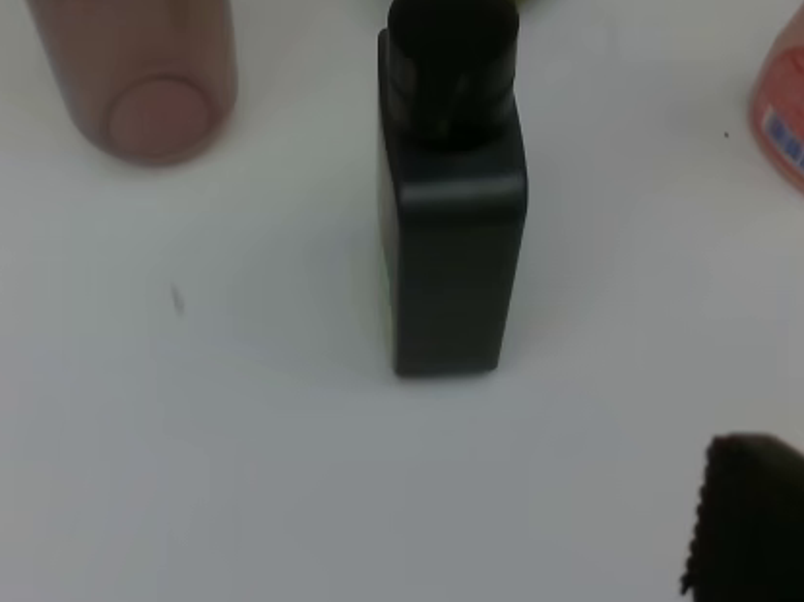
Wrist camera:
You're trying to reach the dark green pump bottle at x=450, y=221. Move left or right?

Pretty sure it's right.

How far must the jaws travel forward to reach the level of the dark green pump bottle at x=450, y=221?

Something like 16.8 centimeters.

